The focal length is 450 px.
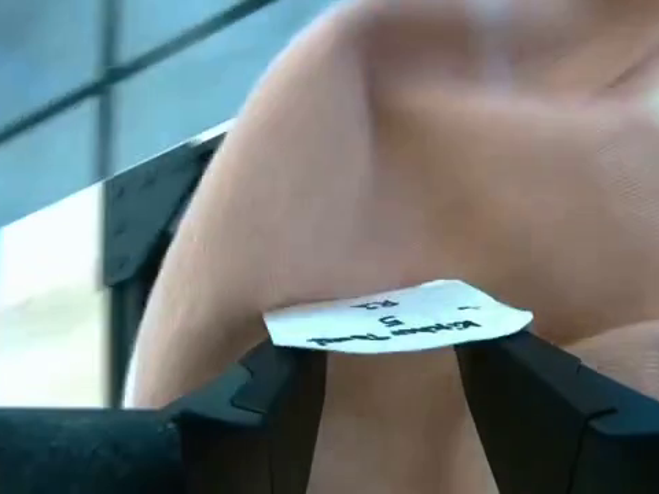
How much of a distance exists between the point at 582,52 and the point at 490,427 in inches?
6.28

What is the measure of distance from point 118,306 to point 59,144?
164.5cm

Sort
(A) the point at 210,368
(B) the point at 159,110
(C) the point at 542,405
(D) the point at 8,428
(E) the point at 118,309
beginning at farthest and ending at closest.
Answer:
(B) the point at 159,110 > (E) the point at 118,309 > (A) the point at 210,368 > (C) the point at 542,405 > (D) the point at 8,428

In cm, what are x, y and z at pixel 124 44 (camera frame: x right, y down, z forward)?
(-73.4, -72.5, 159.7)

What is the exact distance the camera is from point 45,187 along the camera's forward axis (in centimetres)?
153.8

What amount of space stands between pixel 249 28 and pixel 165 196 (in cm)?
134.7

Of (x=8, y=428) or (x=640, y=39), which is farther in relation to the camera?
(x=640, y=39)

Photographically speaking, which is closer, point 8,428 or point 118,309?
point 8,428

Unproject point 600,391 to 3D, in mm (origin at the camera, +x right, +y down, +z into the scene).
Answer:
(39, 21, 62)

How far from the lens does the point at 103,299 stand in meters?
0.237

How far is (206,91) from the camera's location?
54.43 inches

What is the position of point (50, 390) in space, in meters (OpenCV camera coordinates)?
(-0.148, 0.076, 0.236)

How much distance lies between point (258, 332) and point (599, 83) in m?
0.161

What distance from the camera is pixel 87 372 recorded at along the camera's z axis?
0.746 feet

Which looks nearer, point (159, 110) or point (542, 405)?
point (542, 405)

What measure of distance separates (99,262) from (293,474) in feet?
0.634

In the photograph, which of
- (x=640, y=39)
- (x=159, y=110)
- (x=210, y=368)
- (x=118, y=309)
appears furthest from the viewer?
(x=159, y=110)

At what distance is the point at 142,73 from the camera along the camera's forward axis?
1.515 meters

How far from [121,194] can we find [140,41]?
1.604 metres

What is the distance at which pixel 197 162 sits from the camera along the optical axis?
0.217 m

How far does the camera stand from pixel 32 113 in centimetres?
168.8

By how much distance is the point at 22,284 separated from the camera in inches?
10.92

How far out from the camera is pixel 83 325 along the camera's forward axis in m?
0.243
